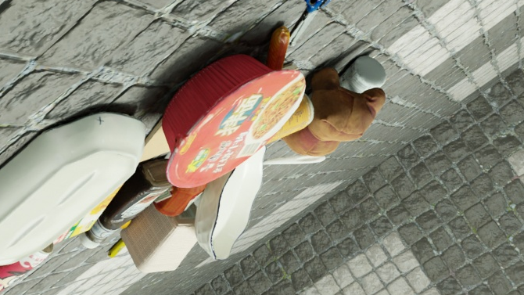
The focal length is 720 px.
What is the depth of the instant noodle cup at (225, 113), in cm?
82.1
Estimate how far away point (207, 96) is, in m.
0.93
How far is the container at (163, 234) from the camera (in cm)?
118.9
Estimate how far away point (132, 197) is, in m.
1.01
